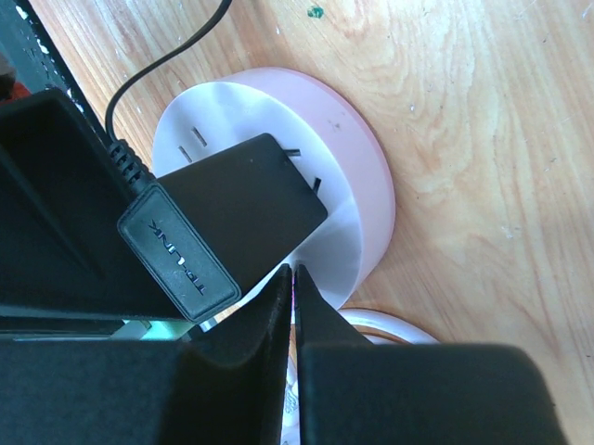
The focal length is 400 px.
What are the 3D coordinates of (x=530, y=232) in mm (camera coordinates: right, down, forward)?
(75, 3, 125)

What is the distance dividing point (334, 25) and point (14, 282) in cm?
12.0

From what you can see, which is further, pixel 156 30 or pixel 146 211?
pixel 156 30

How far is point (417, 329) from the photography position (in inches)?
6.58

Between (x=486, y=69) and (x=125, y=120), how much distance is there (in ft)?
0.598

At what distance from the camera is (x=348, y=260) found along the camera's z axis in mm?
136

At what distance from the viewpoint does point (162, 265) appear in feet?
0.334

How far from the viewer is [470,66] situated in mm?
114

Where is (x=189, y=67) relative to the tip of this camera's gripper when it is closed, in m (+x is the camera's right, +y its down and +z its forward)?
(-0.046, -0.087, 0.026)

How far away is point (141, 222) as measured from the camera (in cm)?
9.9

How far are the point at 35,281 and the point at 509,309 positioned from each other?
14.9 centimetres

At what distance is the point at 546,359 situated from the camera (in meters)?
0.141

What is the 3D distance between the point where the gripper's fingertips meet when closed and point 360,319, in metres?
0.049

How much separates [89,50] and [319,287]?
0.570 feet

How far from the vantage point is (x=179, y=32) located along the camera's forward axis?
170 mm

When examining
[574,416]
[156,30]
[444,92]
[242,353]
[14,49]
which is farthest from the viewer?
[14,49]

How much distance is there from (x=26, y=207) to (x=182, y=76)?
97 mm

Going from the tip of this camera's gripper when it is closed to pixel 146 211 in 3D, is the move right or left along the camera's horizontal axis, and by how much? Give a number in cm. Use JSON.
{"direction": "left", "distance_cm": 3.5}

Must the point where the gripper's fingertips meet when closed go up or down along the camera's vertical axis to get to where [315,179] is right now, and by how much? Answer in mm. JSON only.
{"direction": "up", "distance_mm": 33}

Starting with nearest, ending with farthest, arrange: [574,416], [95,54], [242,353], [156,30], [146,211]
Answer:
1. [242,353]
2. [146,211]
3. [574,416]
4. [156,30]
5. [95,54]

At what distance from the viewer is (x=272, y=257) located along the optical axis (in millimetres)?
107

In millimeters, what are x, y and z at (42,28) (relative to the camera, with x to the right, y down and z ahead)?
(-142, -108, 225)

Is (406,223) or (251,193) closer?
(251,193)

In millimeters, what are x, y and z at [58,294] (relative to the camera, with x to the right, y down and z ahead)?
(-63, 19, 107)

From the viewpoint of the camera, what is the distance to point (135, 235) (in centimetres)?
10.1

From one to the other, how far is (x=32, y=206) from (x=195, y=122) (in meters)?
0.058

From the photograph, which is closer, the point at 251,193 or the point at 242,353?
the point at 242,353
